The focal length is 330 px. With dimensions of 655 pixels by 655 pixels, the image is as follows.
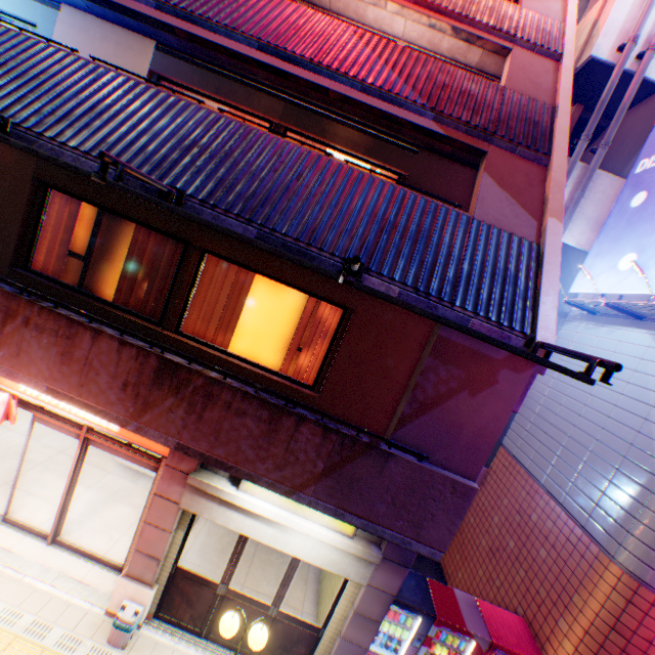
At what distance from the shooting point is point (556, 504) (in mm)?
7461

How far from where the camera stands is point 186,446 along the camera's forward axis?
4.59 metres

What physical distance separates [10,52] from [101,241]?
284cm

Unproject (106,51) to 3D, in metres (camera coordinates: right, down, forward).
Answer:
(-4.70, -5.88, 6.98)

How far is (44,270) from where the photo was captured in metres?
6.14

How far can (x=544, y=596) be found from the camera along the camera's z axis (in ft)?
22.4

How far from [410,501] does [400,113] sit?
20.7 ft

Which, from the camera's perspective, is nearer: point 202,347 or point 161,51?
point 202,347

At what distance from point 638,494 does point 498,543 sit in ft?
13.0

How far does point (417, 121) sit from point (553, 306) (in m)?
3.91

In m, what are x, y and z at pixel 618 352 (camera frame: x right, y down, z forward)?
(6.62, 0.57, 7.45)

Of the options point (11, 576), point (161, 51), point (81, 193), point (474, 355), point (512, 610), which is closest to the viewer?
point (474, 355)

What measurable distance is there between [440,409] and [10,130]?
22.3 ft

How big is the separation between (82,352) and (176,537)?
3798 mm

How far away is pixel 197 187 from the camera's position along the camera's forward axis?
14.2 ft

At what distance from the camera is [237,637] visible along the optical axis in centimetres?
619

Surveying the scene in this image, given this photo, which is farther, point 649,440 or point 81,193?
point 649,440

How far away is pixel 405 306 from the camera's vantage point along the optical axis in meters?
3.02

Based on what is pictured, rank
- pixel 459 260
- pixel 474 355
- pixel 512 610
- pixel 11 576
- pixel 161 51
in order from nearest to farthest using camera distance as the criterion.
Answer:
pixel 474 355 → pixel 459 260 → pixel 11 576 → pixel 161 51 → pixel 512 610

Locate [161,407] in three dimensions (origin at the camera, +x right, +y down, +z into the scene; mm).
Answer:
(-2293, 1108, 4516)

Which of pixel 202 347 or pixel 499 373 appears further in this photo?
pixel 202 347

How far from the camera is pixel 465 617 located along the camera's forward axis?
6.49 meters

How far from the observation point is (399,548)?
5.53 metres
